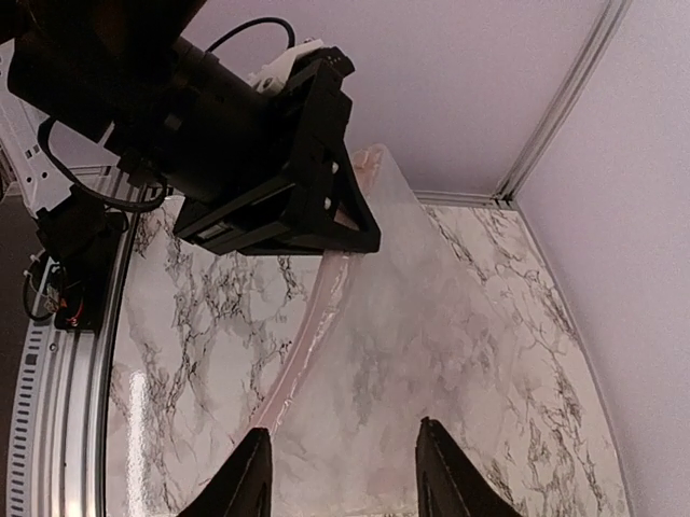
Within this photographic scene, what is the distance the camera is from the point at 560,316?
0.56 meters

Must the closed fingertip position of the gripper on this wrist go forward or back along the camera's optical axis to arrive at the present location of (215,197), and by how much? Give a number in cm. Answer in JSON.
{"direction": "forward", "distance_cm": 5.5}

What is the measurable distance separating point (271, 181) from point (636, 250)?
59.4cm

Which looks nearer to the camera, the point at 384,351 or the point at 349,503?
the point at 349,503

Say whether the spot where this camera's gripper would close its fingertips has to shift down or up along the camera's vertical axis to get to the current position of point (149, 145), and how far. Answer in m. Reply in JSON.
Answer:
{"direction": "up", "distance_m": 0.093}

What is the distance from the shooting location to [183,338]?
0.42 m

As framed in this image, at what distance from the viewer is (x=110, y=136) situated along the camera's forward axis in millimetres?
120

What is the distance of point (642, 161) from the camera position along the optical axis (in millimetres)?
435

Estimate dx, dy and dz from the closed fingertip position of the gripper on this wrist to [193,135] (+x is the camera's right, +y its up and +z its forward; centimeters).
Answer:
(-5.4, 9.6, 3.3)

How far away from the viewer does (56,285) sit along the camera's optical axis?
0.39 metres

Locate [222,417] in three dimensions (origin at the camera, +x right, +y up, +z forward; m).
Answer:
(-0.127, -0.182, 0.379)

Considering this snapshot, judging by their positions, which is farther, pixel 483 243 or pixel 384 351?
pixel 483 243

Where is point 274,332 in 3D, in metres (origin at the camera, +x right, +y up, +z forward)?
(-0.077, -0.096, 0.456)

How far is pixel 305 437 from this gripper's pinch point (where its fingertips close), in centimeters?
33.1

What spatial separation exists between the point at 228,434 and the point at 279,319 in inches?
6.35

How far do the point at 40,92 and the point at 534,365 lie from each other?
1.998ft

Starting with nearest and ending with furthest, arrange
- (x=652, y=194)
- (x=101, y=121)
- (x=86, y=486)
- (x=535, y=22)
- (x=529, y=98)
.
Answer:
(x=101, y=121) → (x=86, y=486) → (x=652, y=194) → (x=535, y=22) → (x=529, y=98)

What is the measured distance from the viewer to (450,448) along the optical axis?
0.08 meters

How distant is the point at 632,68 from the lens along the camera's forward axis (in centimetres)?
42.5

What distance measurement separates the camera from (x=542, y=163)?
2.170 feet

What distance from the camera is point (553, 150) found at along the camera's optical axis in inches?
24.81

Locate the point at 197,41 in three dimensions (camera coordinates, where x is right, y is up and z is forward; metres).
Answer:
(-0.193, 0.300, 0.437)

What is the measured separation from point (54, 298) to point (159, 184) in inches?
14.82

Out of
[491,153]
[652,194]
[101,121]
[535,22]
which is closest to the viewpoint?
[101,121]

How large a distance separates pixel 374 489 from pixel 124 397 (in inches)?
12.04

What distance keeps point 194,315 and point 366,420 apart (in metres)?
0.25
